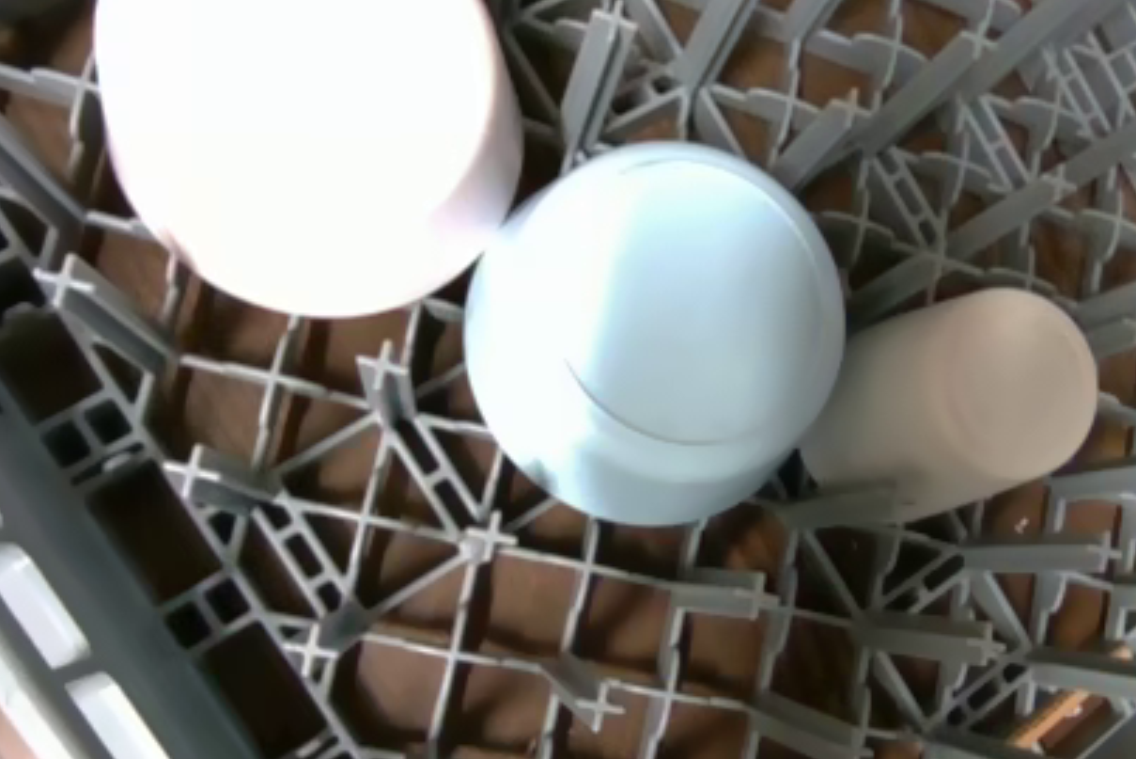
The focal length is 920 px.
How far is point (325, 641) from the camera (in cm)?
29.3
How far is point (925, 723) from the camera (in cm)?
35.4
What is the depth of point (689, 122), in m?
0.347
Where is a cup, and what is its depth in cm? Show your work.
Location: (655, 317)
Edge pixels: (531, 478), (776, 184)
Size in pixels = sqrt((776 - 531)^2 + (478 - 184)^2) = 383 px
Real size ≈ 11.2 cm
Depth = focal length * real size / size in pixels = 920 * 11.2 / 383 = 26.9 cm
